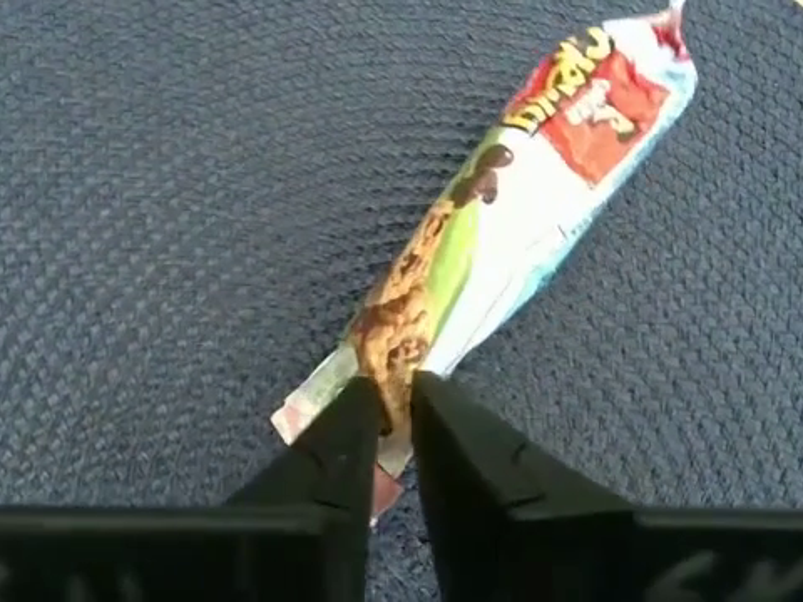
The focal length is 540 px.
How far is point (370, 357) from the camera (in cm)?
11.2
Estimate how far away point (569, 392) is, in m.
0.13
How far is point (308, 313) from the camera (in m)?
0.14
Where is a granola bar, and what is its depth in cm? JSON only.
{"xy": [514, 199], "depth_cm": 11.9}
